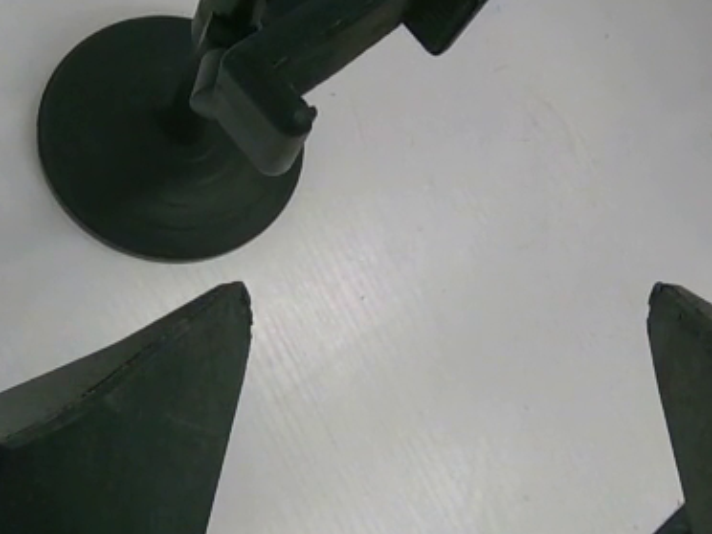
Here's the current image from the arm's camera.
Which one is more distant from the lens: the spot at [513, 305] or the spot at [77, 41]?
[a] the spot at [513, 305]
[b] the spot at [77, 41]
a
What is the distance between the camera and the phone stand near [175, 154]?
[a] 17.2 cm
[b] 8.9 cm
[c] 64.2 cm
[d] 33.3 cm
d
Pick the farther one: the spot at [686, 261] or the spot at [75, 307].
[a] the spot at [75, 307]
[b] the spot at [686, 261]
b
